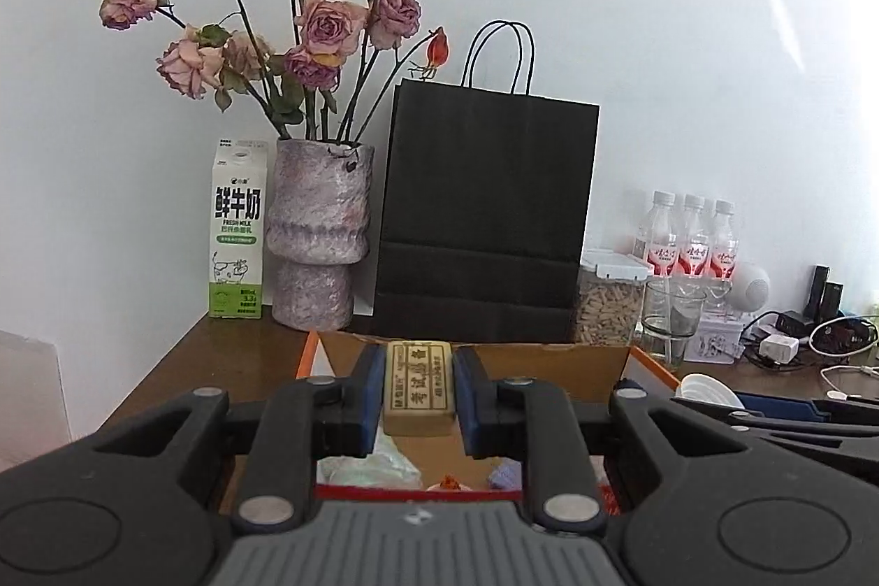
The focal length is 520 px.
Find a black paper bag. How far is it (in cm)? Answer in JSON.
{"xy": [488, 175], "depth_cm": 64.6}
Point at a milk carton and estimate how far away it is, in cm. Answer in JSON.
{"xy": [240, 160], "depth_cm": 64.4}
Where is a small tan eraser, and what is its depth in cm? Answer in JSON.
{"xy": [418, 403], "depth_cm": 12.2}
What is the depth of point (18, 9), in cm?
66.4
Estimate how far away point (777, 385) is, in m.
0.581
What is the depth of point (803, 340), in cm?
72.0
